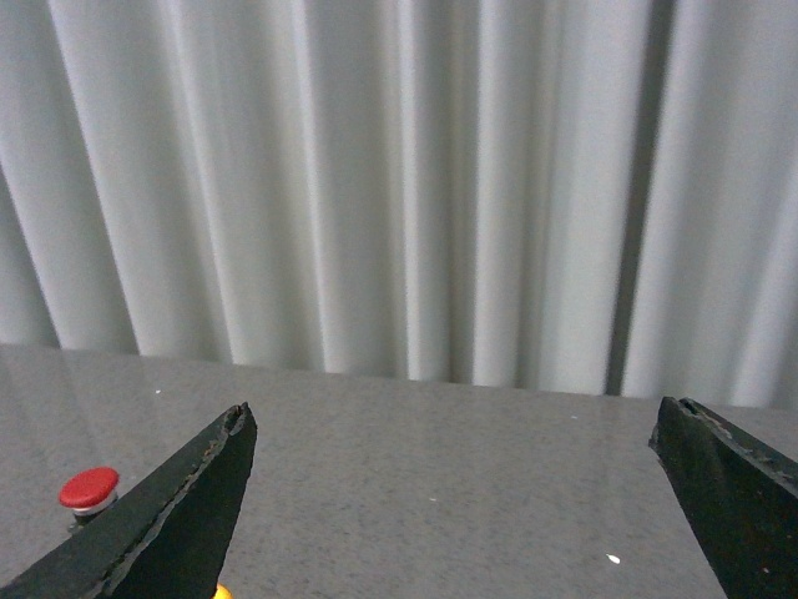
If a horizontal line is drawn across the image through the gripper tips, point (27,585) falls below it.
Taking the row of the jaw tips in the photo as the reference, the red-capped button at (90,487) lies below it.
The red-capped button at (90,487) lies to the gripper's left.
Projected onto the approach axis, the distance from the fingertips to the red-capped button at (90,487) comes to 17 cm.
